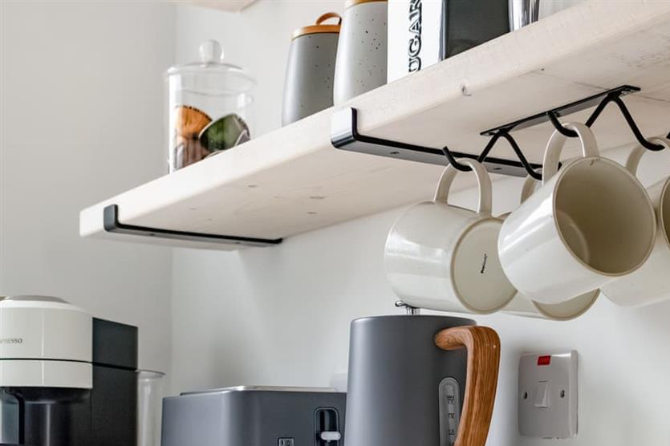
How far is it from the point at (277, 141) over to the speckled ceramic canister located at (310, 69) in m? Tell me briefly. Looks like 0.17 metres.
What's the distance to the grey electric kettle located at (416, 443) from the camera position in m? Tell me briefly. Roughly 1.53 metres from the viewpoint.
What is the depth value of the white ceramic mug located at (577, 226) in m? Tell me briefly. Close to 1.34 metres.
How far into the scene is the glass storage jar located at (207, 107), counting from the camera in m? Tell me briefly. Depth: 2.00 metres.
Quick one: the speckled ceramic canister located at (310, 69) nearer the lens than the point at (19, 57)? Yep
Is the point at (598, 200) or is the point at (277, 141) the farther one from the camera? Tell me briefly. Looks like the point at (277, 141).
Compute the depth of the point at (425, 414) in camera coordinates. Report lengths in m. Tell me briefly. It's about 1.54 metres away.
